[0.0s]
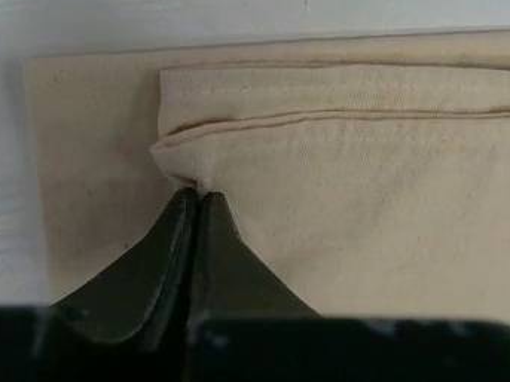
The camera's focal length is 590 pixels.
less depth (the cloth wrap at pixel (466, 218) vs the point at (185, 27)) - the point at (185, 27)
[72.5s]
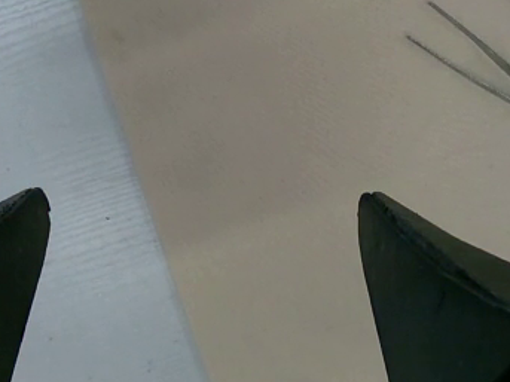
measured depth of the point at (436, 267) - 9.8 centimetres
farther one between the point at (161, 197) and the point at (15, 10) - the point at (161, 197)
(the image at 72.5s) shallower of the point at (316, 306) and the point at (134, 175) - the point at (134, 175)
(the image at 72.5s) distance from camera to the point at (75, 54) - 26.7 centimetres
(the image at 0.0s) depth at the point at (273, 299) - 8.2 centimetres
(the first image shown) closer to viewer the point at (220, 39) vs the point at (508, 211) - the point at (220, 39)
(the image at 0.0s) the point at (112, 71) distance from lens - 13.6 centimetres
